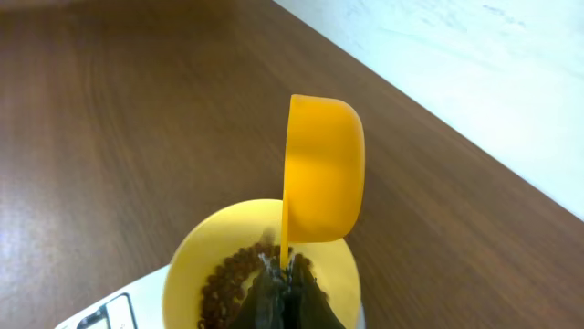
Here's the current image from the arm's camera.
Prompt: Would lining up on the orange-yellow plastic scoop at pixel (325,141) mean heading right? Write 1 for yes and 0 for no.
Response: 1

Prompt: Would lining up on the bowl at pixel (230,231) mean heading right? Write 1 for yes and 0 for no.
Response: 0

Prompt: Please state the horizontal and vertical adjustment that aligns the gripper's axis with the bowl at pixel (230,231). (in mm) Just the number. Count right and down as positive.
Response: -45, 68

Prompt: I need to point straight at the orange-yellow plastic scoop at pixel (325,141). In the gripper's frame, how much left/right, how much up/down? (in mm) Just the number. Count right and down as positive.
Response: 12, -36

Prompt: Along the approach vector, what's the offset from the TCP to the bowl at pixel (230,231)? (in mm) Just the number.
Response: 109

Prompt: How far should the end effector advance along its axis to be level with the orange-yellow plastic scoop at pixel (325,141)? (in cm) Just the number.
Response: 2.4

